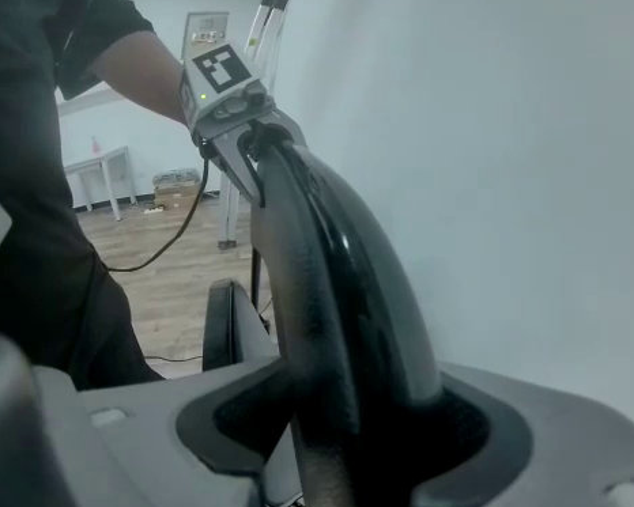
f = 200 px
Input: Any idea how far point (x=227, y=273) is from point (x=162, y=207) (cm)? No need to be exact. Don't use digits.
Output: One hundred seventy-six centimetres
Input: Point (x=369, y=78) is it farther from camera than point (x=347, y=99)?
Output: No
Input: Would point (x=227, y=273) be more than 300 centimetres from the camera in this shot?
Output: No
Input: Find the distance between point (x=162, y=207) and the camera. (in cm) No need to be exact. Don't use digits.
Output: Two hundred forty-three centimetres
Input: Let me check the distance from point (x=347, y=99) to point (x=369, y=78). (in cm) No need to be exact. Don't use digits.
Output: Eight centimetres
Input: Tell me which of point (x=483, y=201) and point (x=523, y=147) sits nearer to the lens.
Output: Point (x=523, y=147)
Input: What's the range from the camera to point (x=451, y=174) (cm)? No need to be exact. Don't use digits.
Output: Seventeen centimetres
